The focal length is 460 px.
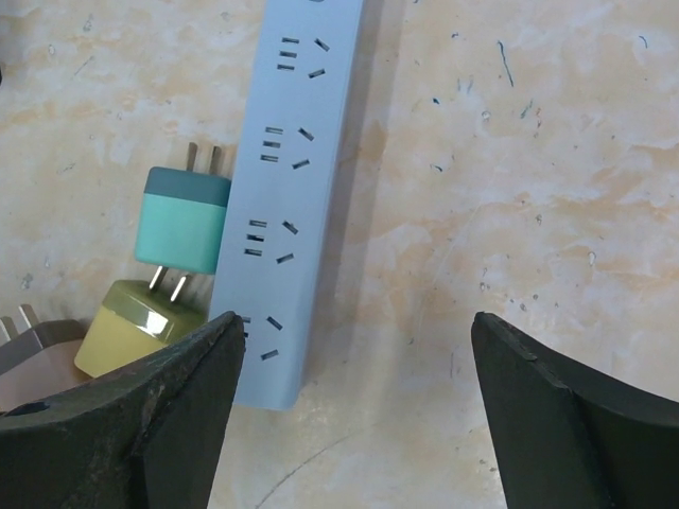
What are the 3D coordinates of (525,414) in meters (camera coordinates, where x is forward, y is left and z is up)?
(0.098, -0.041, -0.035)

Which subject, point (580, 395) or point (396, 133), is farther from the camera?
point (396, 133)

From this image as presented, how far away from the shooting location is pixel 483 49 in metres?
0.223

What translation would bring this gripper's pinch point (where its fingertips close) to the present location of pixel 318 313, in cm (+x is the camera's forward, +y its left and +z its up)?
(7.7, 1.7, -0.7)

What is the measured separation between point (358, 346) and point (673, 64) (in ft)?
0.666

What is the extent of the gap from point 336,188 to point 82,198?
138 millimetres

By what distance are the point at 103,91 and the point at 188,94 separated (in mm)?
49

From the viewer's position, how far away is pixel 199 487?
11.3 centimetres

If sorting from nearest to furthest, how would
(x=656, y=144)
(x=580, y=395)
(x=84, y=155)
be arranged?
(x=580, y=395) < (x=656, y=144) < (x=84, y=155)

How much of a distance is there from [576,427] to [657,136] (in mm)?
191

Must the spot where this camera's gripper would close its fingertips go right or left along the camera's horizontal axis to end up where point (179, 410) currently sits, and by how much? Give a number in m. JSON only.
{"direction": "left", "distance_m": 0.041}

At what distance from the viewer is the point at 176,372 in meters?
0.099

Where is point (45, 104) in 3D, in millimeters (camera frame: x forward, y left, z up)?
(263, 162, 83)

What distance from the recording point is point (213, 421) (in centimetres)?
12.2

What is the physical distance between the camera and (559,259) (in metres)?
0.208

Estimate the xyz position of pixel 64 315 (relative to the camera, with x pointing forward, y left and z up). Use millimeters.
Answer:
(250, 144, -32)

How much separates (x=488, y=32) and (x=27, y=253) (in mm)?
268

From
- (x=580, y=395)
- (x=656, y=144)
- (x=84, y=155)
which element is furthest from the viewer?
(x=84, y=155)

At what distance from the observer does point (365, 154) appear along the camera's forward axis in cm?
22.9

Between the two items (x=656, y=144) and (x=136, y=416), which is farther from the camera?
(x=656, y=144)

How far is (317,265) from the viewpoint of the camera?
201 millimetres

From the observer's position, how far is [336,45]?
206 millimetres

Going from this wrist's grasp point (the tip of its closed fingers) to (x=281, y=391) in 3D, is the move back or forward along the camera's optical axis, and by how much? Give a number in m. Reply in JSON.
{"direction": "forward", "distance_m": 0.049}

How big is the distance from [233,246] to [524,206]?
13.6 centimetres

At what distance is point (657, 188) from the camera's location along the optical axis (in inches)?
8.00

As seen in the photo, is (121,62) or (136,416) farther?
(121,62)

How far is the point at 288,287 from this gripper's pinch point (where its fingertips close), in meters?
0.060
